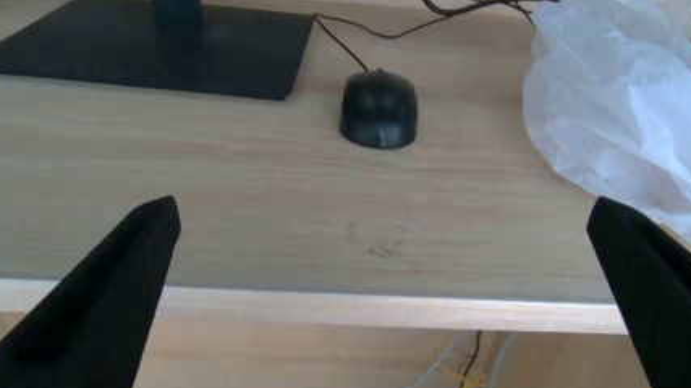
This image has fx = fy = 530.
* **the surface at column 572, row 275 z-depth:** 242 millimetres
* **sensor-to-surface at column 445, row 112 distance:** 389 millimetres
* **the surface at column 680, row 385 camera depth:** 91 millimetres
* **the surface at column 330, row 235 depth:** 253 millimetres
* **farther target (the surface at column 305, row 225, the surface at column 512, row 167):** the surface at column 512, row 167
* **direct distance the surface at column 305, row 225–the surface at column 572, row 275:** 127 millimetres
